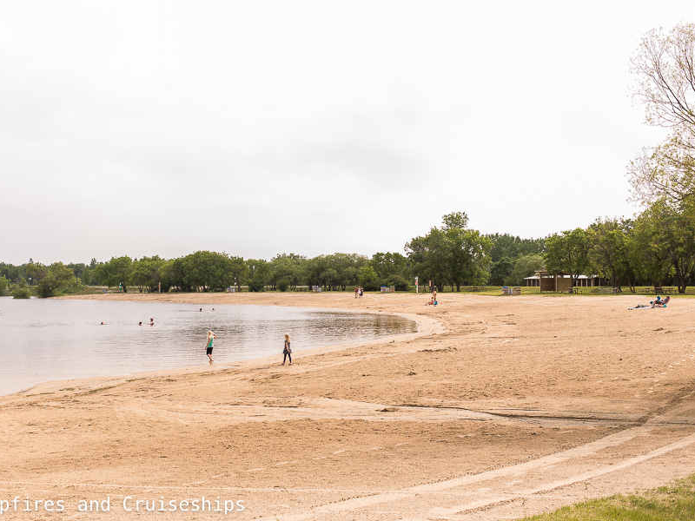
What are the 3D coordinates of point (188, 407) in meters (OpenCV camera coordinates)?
(-4.79, 4.42, 14.20)

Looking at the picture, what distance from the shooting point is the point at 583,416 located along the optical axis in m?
11.3

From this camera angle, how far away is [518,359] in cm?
1924

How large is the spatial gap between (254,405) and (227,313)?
61010 mm

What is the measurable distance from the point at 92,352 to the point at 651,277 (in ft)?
233

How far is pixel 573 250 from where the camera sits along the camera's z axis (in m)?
76.3

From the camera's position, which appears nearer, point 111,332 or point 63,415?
point 63,415

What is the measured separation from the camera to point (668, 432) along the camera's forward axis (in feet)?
31.6

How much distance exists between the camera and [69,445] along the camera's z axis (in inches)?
420

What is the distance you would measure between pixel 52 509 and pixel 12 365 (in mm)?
24424

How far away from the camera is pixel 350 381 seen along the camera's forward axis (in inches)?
671

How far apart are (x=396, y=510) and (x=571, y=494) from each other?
2.39 meters

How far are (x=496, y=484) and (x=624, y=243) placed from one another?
74651 millimetres

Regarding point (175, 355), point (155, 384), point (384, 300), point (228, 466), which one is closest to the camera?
point (228, 466)

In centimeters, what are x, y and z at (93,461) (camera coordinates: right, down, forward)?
(-507, 401, 938)

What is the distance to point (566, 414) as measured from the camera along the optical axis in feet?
37.8

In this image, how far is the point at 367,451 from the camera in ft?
31.3

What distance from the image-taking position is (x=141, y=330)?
47.5m

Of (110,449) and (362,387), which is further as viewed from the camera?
(362,387)

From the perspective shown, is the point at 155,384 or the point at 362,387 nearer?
the point at 362,387

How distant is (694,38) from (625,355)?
11.0 m

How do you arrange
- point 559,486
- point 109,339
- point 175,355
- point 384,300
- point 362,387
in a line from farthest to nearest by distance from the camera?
point 384,300
point 109,339
point 175,355
point 362,387
point 559,486

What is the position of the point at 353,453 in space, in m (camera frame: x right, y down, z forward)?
(0.10, 3.79, 9.36)
